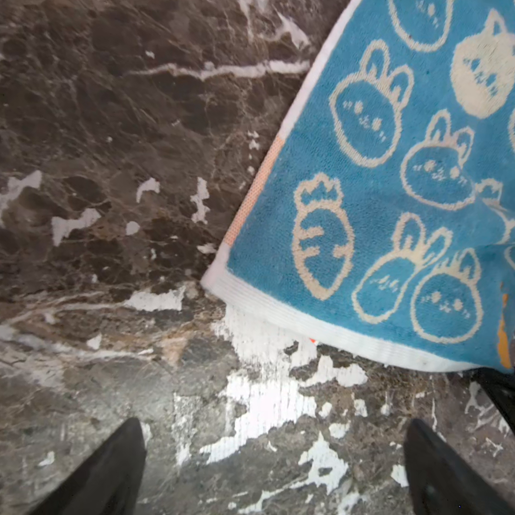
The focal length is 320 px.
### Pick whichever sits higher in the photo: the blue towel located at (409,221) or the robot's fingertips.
The blue towel located at (409,221).

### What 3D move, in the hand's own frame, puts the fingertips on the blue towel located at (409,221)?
Right by 3.4 inches, up by 0.8 inches and forward by 4.6 inches.

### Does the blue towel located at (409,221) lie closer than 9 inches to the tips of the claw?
Yes.

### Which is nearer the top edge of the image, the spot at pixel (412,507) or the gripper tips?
The gripper tips.

